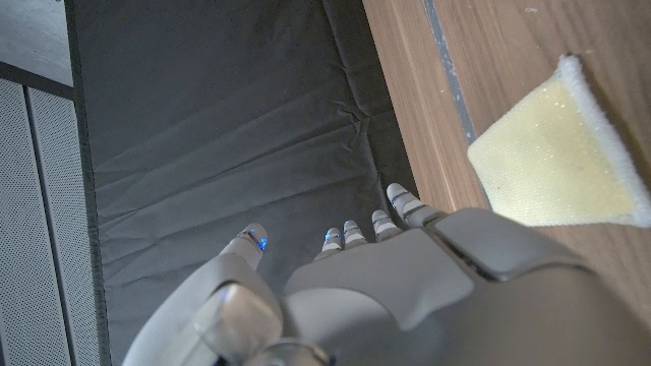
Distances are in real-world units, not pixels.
The segment joining the point at column 56, row 71 and the point at column 52, row 28 has a length of twelve inches.
In camera coordinates, the point at column 573, row 246 has a depth of six inches.
The distance between the camera and the point at column 153, row 41 comes out to twenty-five inches.
Measured from the camera, the closer of the point at column 341, row 117 and the point at column 142, row 29 is the point at column 341, row 117.
The camera is separated from the point at column 442, row 44 by nine inches.
Of the point at column 56, row 71 and the point at column 52, row 28, the camera is closer to the point at column 52, row 28.
The direct distance between the point at column 442, row 44 and the point at column 142, row 29 works out to thirty-two inches.
